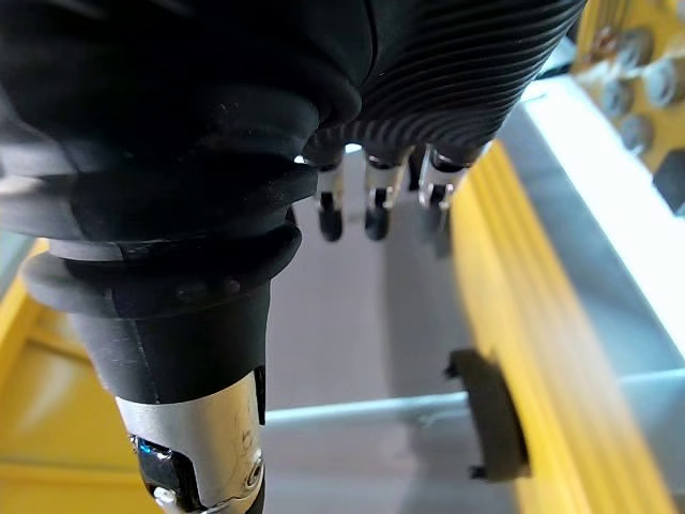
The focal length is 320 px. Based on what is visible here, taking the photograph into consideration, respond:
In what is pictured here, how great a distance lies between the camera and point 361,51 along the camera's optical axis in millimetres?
62

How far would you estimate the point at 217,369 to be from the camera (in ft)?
0.274

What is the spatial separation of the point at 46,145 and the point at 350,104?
0.172 feet

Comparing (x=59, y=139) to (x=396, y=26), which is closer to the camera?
(x=59, y=139)

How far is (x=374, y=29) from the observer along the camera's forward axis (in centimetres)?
6.2

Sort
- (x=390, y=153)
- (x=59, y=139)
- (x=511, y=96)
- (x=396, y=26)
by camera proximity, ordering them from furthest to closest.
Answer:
1. (x=390, y=153)
2. (x=511, y=96)
3. (x=396, y=26)
4. (x=59, y=139)

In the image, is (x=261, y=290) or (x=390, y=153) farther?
(x=390, y=153)

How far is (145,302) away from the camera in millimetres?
60

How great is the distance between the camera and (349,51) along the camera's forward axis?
61mm

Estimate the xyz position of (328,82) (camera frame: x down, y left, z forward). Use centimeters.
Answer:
(-3.5, 0.1, 6.1)

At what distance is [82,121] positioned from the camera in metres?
0.041

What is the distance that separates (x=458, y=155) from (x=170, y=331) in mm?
117

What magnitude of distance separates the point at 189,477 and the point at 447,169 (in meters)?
0.148

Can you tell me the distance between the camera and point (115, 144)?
0.148 ft

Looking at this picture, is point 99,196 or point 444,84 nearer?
point 99,196

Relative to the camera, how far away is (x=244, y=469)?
0.326 ft

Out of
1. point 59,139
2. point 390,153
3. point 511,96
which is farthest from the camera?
point 390,153

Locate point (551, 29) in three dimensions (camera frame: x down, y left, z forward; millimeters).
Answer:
(-54, -49, 72)

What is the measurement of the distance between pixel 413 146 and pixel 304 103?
0.070 m

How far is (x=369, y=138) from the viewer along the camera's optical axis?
4.23 inches

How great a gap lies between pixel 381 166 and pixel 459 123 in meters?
0.051

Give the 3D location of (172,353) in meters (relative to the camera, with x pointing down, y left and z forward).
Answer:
(0.019, 0.037, 0.075)

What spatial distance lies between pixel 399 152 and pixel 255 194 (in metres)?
0.085
